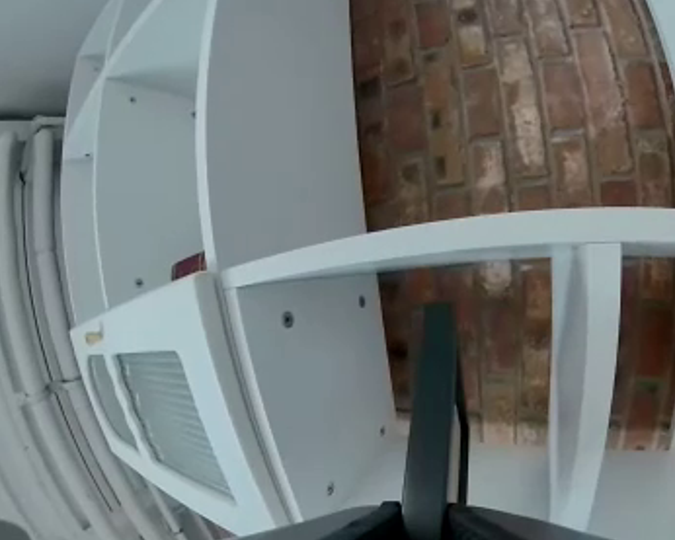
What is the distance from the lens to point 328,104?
1.304ft

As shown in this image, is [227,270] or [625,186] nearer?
[227,270]

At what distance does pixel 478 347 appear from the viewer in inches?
16.00

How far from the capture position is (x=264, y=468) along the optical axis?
9.17 inches

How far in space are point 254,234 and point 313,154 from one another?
5.37 inches

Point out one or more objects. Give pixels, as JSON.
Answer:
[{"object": "brick wall", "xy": [506, 77]}]

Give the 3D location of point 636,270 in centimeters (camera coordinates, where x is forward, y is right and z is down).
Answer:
(27.4, 39.1, -3.0)

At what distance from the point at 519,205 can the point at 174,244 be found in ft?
1.838

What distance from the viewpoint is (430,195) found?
45.1 centimetres

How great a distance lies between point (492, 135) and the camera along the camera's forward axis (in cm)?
39.4

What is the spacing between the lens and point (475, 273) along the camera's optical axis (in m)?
0.411

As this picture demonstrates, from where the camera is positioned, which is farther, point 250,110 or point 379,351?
point 379,351

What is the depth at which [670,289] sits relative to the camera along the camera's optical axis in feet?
0.797

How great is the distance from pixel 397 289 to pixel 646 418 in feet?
1.522

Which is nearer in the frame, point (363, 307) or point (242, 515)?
point (242, 515)

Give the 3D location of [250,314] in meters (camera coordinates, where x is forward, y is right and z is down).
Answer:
(0.241, -0.070, 0.034)

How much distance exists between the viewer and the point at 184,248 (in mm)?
548

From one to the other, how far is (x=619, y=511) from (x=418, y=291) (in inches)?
16.00
